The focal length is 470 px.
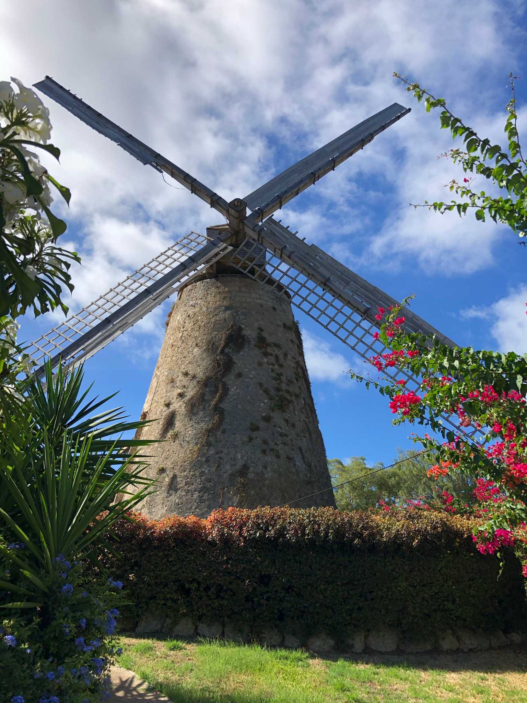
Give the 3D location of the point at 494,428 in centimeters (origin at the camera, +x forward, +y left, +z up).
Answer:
(507, -251, -83)

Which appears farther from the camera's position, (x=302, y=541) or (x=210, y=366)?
(x=210, y=366)

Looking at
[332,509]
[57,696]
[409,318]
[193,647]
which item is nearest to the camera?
[57,696]

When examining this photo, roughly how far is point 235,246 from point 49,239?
9.50m

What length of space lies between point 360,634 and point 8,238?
6819mm

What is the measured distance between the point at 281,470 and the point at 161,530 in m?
3.17

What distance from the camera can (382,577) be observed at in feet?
22.2

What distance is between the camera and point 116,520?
3.84m

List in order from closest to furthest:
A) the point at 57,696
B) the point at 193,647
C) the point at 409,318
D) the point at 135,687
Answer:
the point at 57,696
the point at 135,687
the point at 193,647
the point at 409,318

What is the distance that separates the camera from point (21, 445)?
3602 millimetres

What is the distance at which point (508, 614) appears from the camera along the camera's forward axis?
7.37 meters

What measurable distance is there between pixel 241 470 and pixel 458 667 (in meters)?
4.63

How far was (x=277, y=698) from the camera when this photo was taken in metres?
4.42

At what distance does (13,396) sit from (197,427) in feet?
22.8

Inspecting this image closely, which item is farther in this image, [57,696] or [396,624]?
[396,624]

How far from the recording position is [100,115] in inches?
476

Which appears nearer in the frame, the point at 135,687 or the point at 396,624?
the point at 135,687

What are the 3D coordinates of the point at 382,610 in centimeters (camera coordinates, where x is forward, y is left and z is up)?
(665, -168, -367)

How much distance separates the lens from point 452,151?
4781 mm

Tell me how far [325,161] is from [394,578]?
32.1 feet

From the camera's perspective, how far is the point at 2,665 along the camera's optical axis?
2.65 m

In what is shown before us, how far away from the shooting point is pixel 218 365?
1048cm

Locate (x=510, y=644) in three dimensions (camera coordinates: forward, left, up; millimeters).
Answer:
(7227, -3811, -4526)
